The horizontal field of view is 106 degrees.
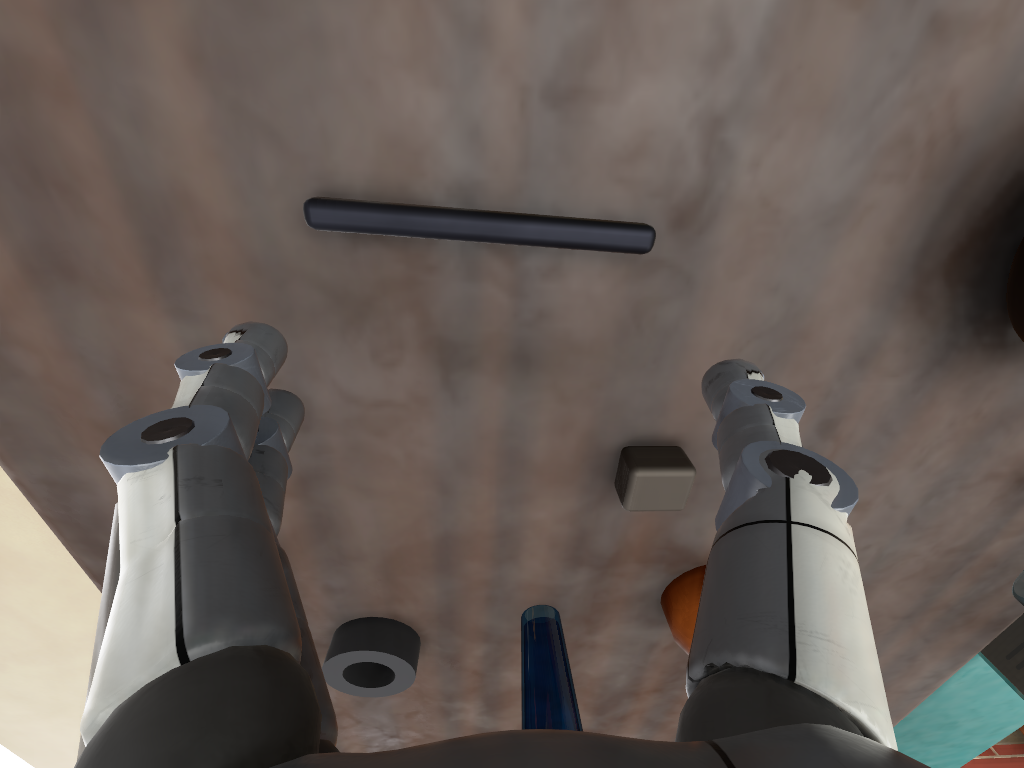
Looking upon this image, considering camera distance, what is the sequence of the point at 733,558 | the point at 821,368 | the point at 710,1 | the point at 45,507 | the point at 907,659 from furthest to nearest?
1. the point at 907,659
2. the point at 45,507
3. the point at 821,368
4. the point at 710,1
5. the point at 733,558

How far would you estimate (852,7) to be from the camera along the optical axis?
0.12 meters

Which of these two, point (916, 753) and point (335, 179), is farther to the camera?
point (916, 753)

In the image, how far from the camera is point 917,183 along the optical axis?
151 millimetres

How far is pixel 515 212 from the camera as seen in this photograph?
15.1 centimetres

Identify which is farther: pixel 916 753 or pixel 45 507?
pixel 916 753

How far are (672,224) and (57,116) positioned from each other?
219mm

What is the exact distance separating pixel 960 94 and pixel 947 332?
0.333 feet

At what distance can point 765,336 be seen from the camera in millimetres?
181

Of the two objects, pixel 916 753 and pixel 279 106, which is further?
pixel 916 753

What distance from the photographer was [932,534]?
256 millimetres

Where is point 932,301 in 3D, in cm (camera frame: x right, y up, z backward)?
(18.9, 3.7, -17.6)

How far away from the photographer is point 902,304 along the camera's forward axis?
0.576 ft

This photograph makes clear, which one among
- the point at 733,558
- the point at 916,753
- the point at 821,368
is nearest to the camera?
the point at 733,558

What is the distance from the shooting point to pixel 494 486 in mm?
220

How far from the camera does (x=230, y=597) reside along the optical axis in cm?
4.2

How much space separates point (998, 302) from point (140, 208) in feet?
1.18

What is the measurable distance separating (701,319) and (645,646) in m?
0.27

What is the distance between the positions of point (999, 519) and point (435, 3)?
1.362 ft

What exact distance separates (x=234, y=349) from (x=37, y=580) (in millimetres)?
2258

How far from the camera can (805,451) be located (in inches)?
3.28

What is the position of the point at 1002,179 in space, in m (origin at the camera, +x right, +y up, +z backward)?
(0.191, 0.079, -0.152)

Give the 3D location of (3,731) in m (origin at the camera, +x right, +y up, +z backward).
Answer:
(-2.573, -1.758, -1.976)
